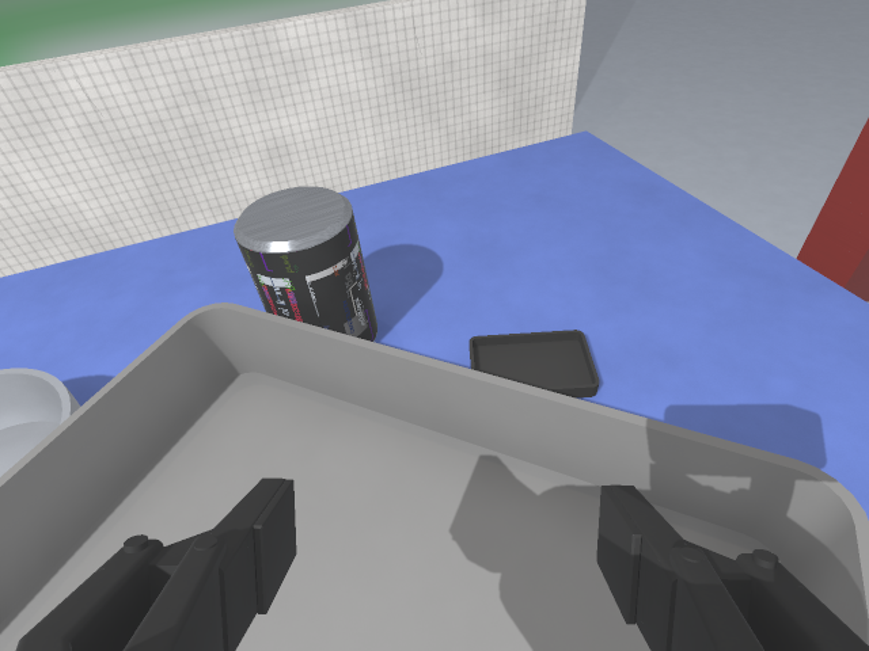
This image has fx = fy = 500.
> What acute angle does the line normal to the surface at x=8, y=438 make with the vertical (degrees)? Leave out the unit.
0
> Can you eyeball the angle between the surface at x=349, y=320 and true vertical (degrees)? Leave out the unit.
0
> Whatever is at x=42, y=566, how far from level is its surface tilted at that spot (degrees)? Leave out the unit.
89
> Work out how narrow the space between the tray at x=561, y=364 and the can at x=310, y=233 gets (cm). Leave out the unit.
7.1
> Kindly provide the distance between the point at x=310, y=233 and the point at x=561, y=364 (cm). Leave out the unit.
18.7
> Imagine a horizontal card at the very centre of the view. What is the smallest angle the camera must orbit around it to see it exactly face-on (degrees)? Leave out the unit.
47
